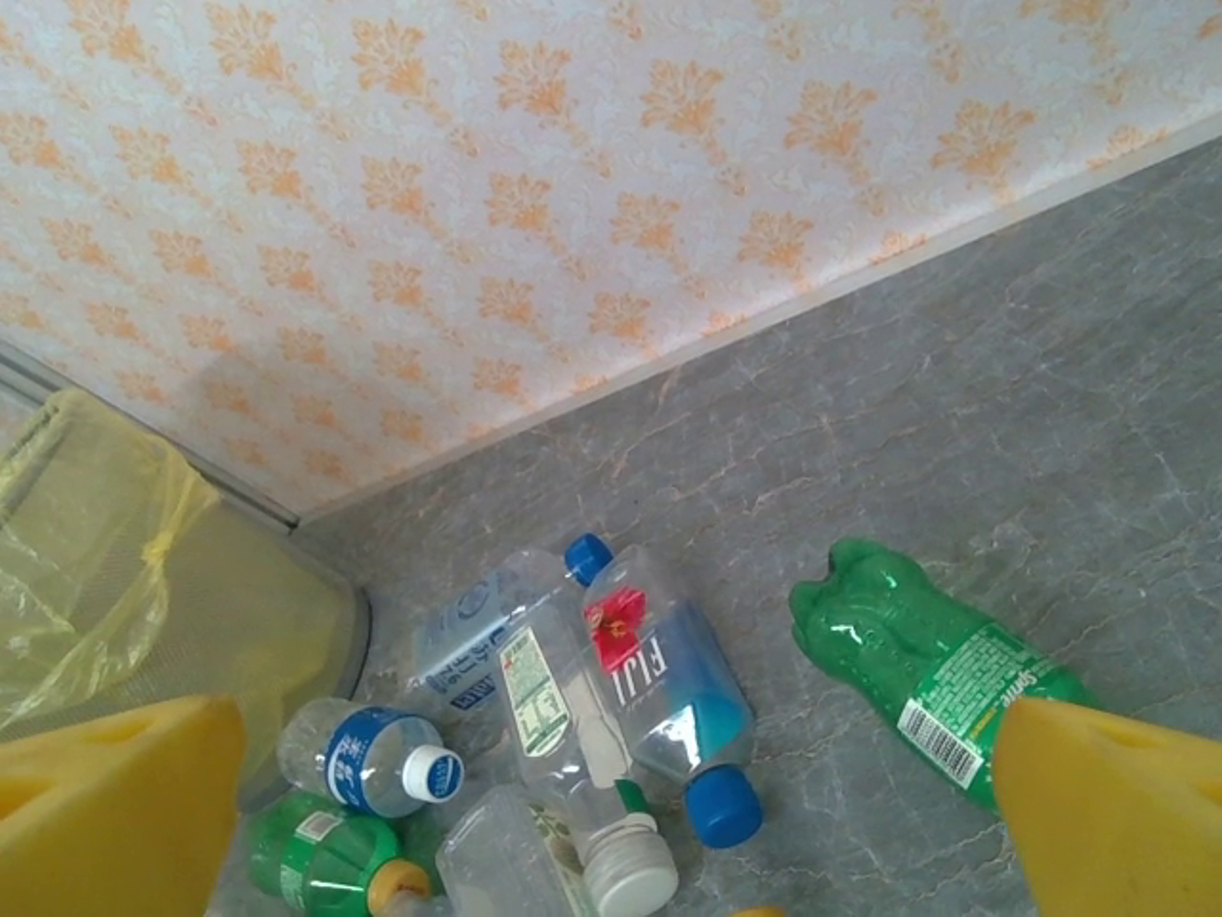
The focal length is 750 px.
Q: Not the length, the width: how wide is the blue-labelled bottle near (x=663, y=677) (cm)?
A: Approx. 6.0 centimetres.
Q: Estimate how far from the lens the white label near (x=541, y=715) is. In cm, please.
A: Approx. 38.4 centimetres.
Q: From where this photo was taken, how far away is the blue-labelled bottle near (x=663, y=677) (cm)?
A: Approx. 35.7 centimetres.
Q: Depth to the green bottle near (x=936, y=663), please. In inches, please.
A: Approx. 10.7 inches.
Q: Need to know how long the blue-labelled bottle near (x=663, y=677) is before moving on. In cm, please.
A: Approx. 15.9 centimetres.
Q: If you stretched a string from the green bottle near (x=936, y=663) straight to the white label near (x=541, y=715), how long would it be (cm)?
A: Approx. 20.1 centimetres.
